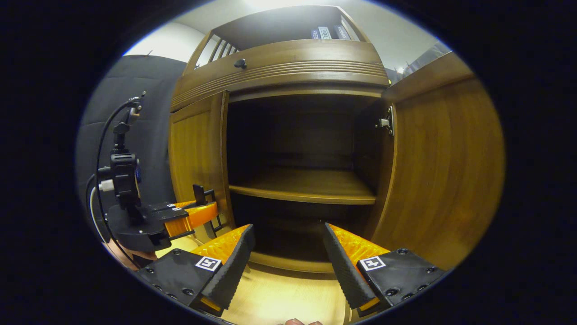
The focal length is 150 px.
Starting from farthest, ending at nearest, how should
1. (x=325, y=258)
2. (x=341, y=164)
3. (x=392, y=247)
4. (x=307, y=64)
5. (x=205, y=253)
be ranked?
1. (x=341, y=164)
2. (x=325, y=258)
3. (x=307, y=64)
4. (x=392, y=247)
5. (x=205, y=253)

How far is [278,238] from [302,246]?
0.10m

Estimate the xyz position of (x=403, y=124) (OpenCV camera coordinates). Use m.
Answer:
(0.158, -0.066, 0.147)

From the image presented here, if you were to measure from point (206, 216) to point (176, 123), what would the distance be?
0.921 feet

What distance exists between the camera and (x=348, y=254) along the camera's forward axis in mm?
81

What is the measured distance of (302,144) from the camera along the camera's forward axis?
1.801 feet

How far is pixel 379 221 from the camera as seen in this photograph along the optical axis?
0.20 metres

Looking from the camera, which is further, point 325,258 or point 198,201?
point 325,258

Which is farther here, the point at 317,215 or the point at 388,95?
the point at 317,215

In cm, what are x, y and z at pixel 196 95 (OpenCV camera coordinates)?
(-22.4, -19.5, 25.6)

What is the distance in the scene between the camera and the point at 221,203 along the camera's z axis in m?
0.26

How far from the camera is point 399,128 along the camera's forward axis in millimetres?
158

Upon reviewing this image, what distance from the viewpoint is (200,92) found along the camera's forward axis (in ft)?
0.83

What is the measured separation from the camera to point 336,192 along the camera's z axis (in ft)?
0.90

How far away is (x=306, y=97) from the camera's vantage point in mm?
262

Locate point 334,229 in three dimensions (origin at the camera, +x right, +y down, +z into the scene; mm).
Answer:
(45, 71, 125)

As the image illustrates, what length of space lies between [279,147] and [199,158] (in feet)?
1.16

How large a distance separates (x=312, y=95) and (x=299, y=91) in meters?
0.03

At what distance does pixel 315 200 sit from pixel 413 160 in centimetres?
18.1

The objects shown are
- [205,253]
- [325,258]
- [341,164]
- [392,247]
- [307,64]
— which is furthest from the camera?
[341,164]

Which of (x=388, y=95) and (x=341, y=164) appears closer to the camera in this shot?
(x=388, y=95)

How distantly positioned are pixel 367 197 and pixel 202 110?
1.232 feet

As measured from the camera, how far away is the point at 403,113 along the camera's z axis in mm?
140
